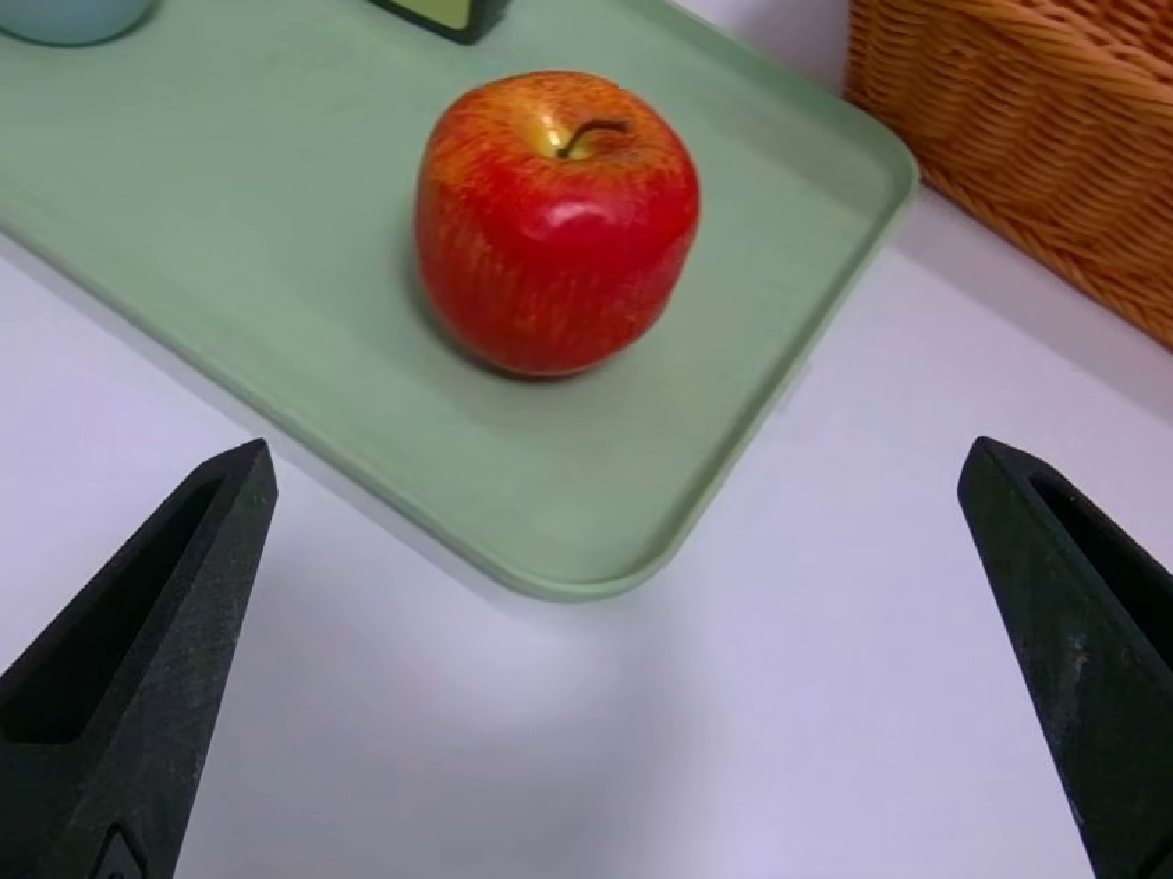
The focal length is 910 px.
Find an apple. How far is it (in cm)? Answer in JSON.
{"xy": [557, 172], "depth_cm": 21.9}
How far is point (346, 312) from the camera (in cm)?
27.4
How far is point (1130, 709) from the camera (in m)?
0.082
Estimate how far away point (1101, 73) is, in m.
0.280
